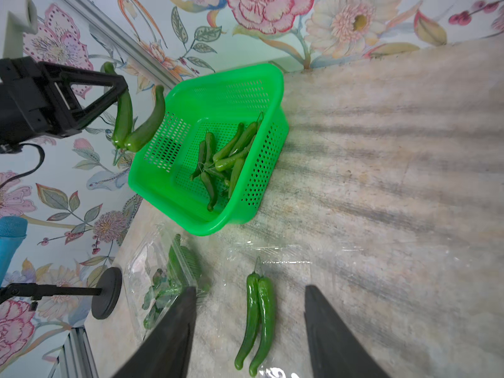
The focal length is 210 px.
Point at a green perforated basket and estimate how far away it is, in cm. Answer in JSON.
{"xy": [209, 229], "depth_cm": 27.3}
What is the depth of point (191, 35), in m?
0.450
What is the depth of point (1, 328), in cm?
50.7
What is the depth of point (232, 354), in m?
0.297
